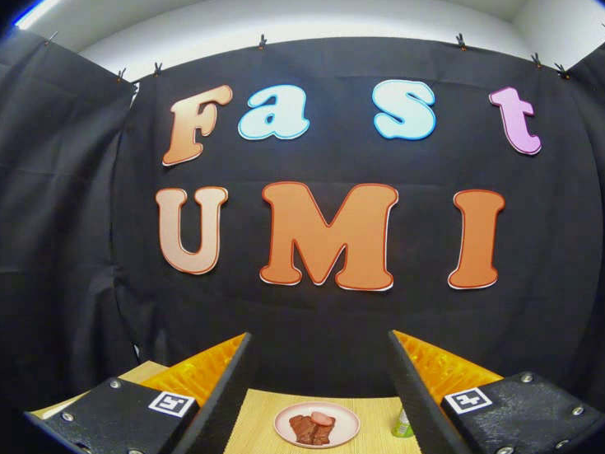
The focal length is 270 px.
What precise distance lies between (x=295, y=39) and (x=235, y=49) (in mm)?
255

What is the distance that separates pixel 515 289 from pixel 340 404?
23.78 inches

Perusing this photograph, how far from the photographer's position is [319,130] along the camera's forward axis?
0.708 metres

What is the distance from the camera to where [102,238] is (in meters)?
0.865

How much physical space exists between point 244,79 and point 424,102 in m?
0.601

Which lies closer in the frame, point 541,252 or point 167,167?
point 541,252

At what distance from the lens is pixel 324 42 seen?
73.2 cm

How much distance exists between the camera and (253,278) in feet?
2.411

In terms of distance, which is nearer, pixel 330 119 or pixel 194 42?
pixel 330 119

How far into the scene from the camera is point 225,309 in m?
0.770

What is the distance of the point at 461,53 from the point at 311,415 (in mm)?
1318

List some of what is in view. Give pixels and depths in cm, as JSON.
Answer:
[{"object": "pink plate", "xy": [316, 424], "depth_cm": 43.8}]

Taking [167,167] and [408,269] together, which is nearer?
[408,269]

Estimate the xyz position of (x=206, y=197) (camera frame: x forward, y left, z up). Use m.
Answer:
(0.787, 0.296, 0.103)

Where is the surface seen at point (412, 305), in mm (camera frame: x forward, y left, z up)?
(622, -278, -230)

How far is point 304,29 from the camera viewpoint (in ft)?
2.555

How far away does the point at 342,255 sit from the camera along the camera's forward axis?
0.667 metres

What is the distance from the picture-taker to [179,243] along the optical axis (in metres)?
0.814
